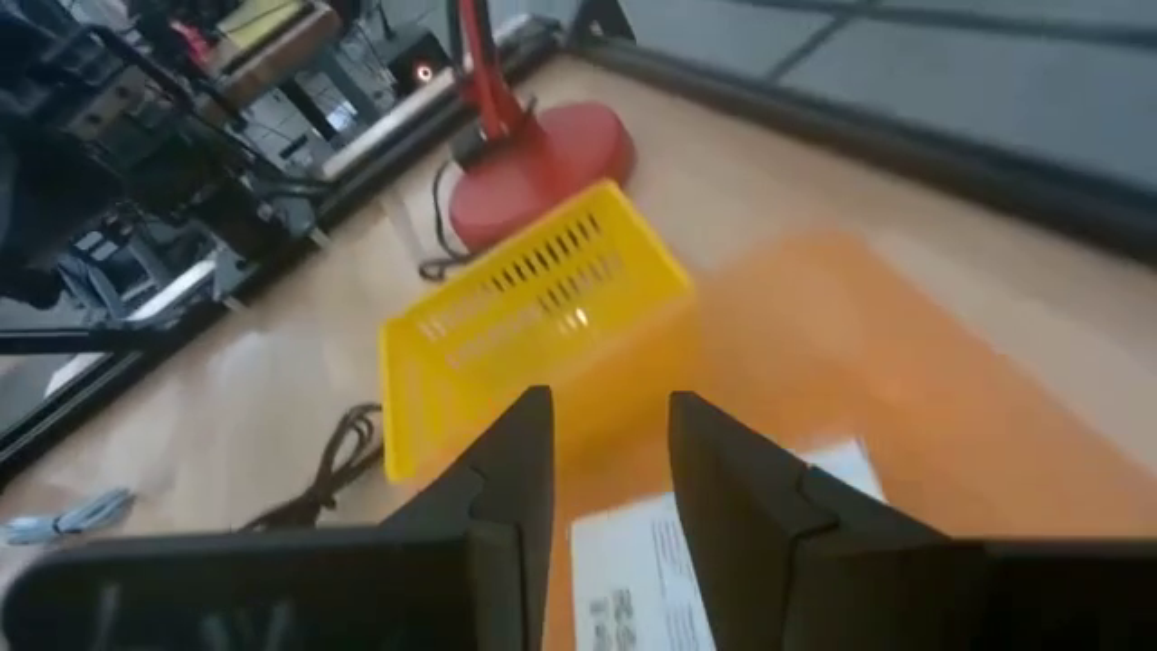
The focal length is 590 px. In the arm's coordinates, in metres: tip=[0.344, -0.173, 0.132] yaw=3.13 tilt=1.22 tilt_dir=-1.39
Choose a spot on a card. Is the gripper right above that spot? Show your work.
Card: pixel (633, 572)
Spot straight below the gripper: below the image
Gap right in the image ≈ -0.049 m
Gap up in the image ≈ 0.030 m
Image right, in the arm's axes = (cos(yaw), sin(yaw)) = (cos(3.13), sin(3.13)) = (-1.000, 0.012)
Image up, in the arm's axes = (-sin(yaw), cos(yaw)) = (-0.012, -1.000)
Move = gap right · image right + gap up · image up = -0.049 · (-1.000, 0.012) + 0.030 · (-0.012, -1.000) = (0.049, -0.031) m
New position = tip + move = (0.344, -0.173) + (0.049, -0.031) = (0.393, -0.204) m
Distance to move = √(0.049² + (-0.031)²) = 0.058 m
Lined up (within 0.02 m)? 0.058 ≥ 0.02, so no
